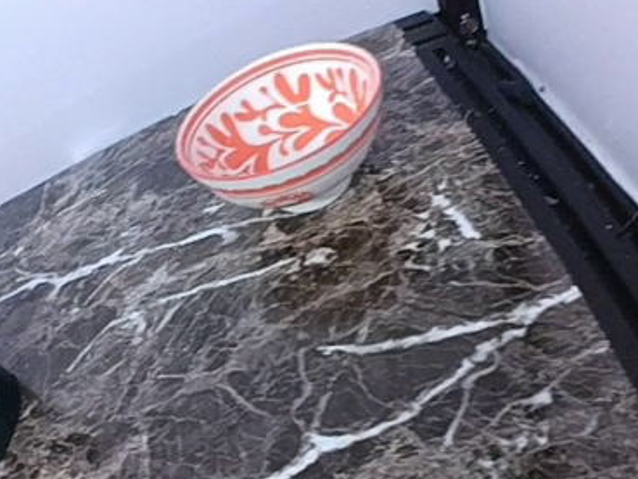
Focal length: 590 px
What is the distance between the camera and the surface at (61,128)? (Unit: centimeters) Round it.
49 centimeters
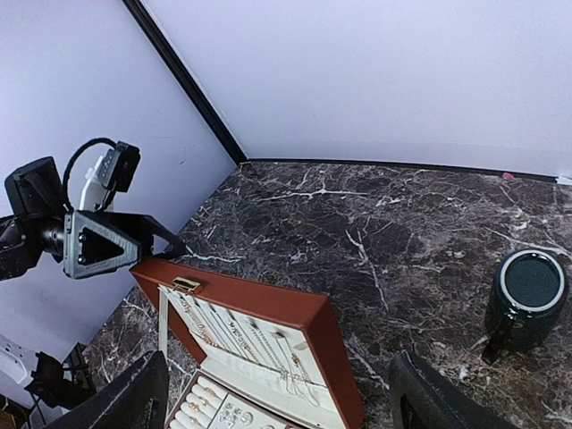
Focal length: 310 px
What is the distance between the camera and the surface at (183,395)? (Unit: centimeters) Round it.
34 centimeters
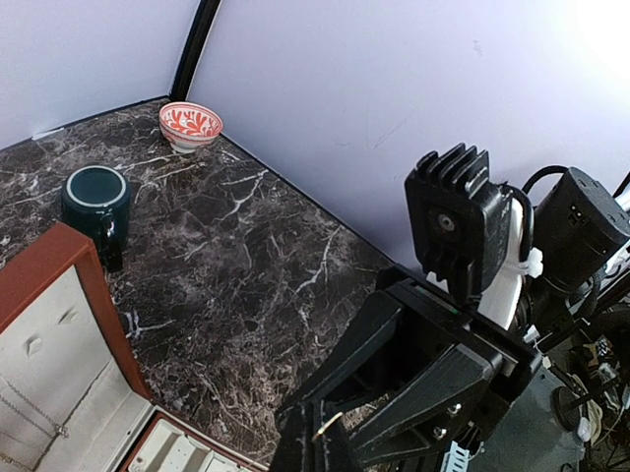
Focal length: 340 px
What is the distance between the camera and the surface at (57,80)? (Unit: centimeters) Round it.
41 centimeters
